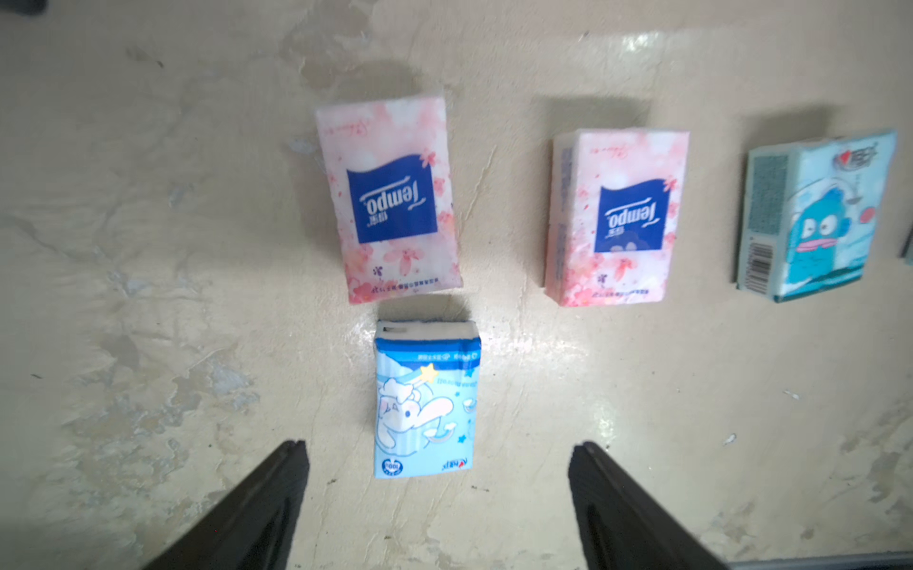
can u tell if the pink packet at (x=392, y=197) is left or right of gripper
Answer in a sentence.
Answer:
Measured against the claw, the pink packet at (x=392, y=197) lies left.
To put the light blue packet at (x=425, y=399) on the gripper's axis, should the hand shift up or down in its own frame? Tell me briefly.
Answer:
Move the gripper down.
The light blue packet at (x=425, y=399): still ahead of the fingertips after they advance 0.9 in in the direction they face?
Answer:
Yes.
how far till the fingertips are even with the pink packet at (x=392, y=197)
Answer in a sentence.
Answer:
The approach depth from the fingertips to the pink packet at (x=392, y=197) is about 6.1 cm.
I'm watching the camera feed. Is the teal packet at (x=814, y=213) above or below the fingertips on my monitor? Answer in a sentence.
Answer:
In the image, the teal packet at (x=814, y=213) is above the fingertips.
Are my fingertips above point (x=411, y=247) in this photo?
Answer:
No.
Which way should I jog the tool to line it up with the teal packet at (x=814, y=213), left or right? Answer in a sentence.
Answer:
Relative to my fingers, the teal packet at (x=814, y=213) is on my right.
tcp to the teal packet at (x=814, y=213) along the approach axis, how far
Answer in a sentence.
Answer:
Along the gripper's pointing direction, the teal packet at (x=814, y=213) lies ahead of the fingertips by 8.3 cm.
